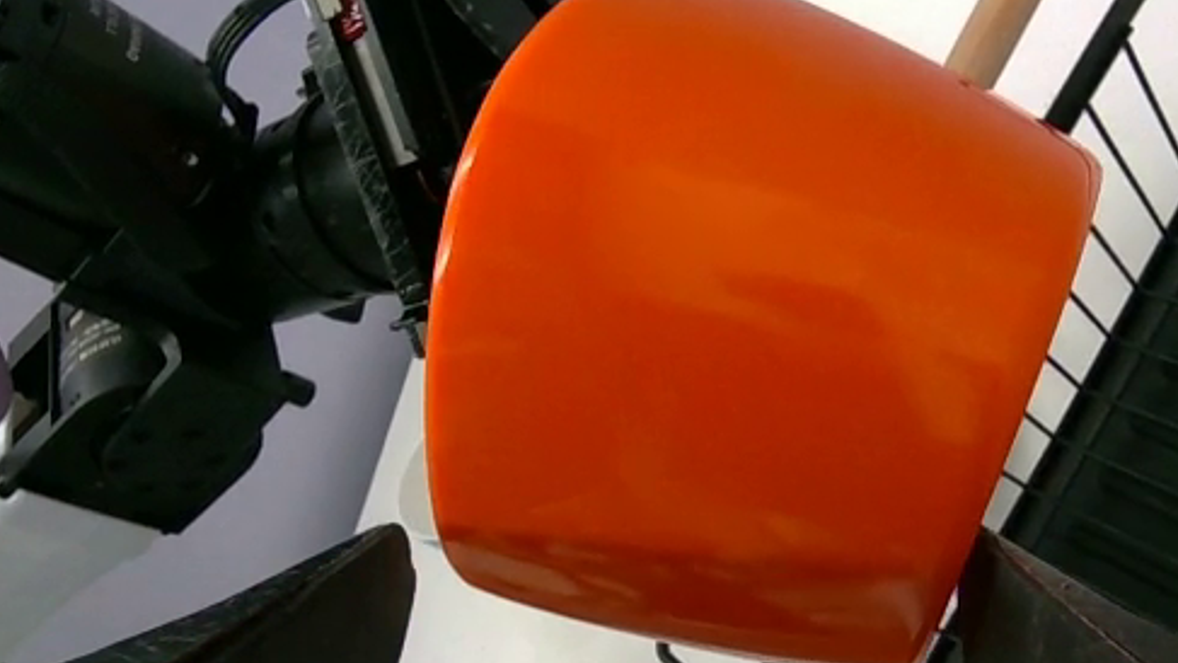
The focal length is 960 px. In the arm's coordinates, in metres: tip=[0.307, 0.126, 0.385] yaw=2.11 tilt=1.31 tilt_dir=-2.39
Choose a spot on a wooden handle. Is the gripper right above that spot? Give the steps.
Wooden handle: at (1002, 13)
Spot straight below the gripper: (679, 551)
Error right in the picture ≈ 0.017 m
Error up in the picture ≈ 0.207 m
Picture right, in the arm's axes = (cos(yaw), sin(yaw)) = (cos(2.11), sin(2.11)) = (-0.513, 0.858)
Picture up, in the arm's axes = (-sin(yaw), cos(yaw)) = (-0.858, -0.513)
Move = error right · picture right + error up · picture up = 0.017 · (-0.513, 0.858) + 0.207 · (-0.858, -0.513) = (-0.186, -0.092) m
Target = tip + move = (0.307, 0.126) + (-0.186, -0.092) = (0.121, 0.034) m
Length of the move = √((-0.186)² + (-0.092)²) = 0.208 m
Lined up (within 0.02 m)? 0.208 ≥ 0.02, so no
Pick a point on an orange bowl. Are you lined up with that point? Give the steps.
Orange bowl: at (755, 262)
Spot straight below the gripper: (679, 551)
Error right in the picture ≈ 0.036 m
Error up in the picture ≈ 0.026 m
Picture right, in the arm's axes = (cos(yaw), sin(yaw)) = (cos(2.11), sin(2.11)) = (-0.513, 0.858)
Picture up, in the arm's axes = (-sin(yaw), cos(yaw)) = (-0.858, -0.513)
Move = error right · picture right + error up · picture up = 0.036 · (-0.513, 0.858) + 0.026 · (-0.858, -0.513) = (-0.041, 0.018) m
Target = tip + move = (0.307, 0.126) + (-0.041, 0.018) = (0.266, 0.144) m
Length of the move = √((-0.041)² + 0.018²) = 0.045 m
Lined up (within 0.02 m)? 0.045 ≥ 0.02, so no
